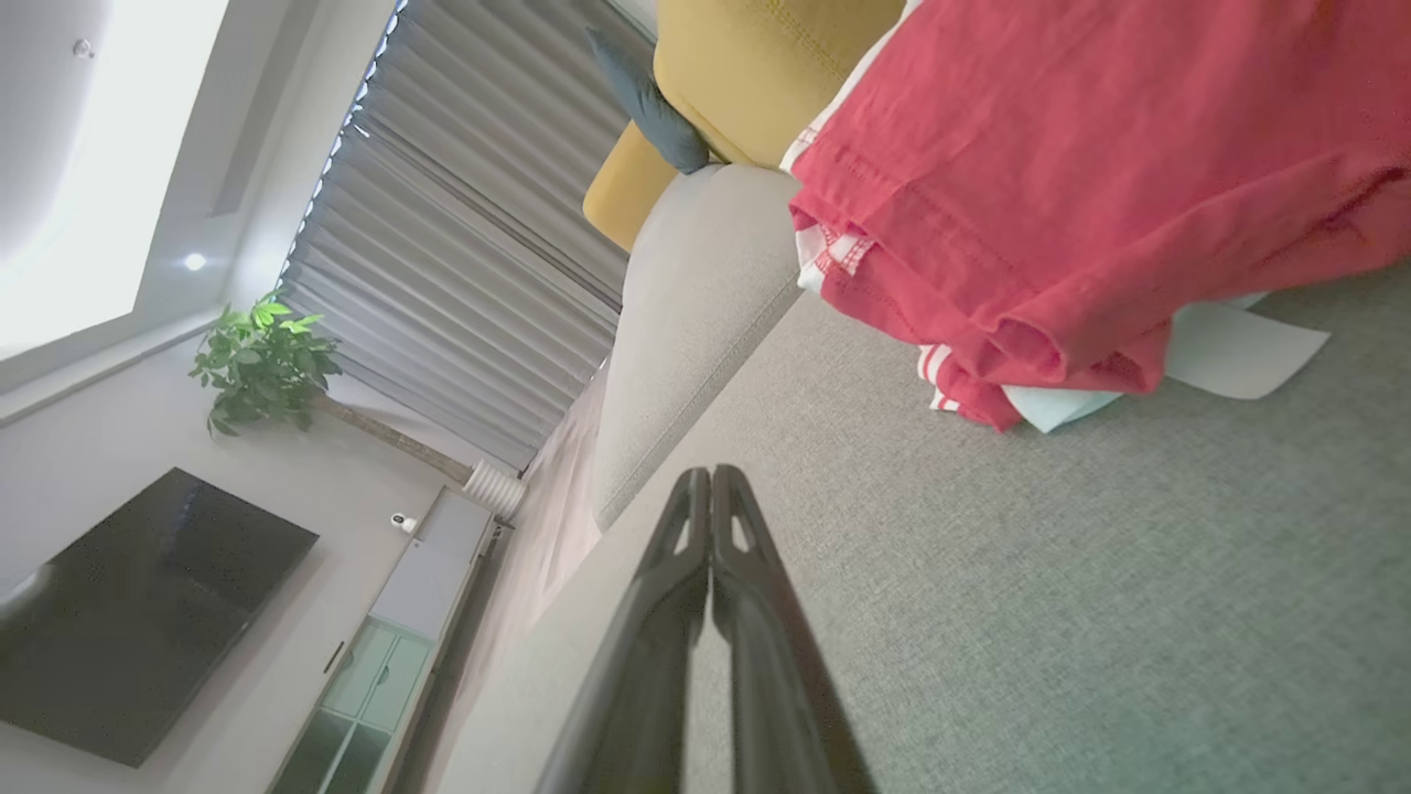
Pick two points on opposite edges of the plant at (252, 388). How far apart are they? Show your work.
Actual span: about 74.8 cm
Opposite edges: (226, 435), (293, 319)
Apparent span = sqrt((293 - 226)^2 + (435 - 319)^2) = 134 px
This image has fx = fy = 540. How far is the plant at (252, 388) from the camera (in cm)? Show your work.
Distance = focal length * actual span / apparent span = 540 * 74.8 / 134 = 301.4 cm
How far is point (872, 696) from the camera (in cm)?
17.9
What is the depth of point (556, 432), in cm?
397.8
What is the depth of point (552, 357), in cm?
399.5
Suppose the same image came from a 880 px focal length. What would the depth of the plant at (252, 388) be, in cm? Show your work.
Distance = focal length * actual span / apparent span = 880 * 74.8 / 134 = 491.2 cm
